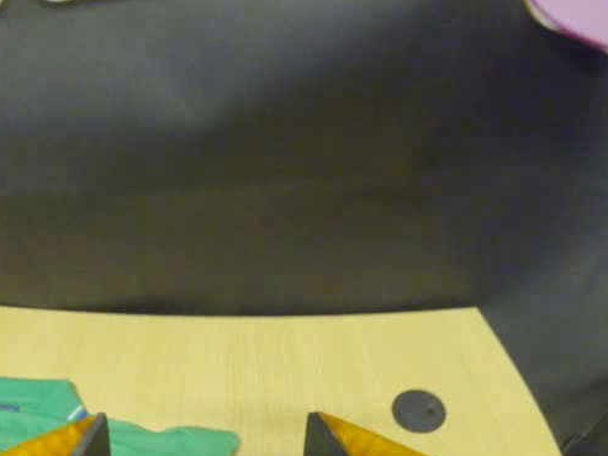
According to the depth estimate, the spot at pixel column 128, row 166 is 0.35 m from the camera.
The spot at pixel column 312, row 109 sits 0.35 m from the camera.
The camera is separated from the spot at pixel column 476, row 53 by 0.33 m.
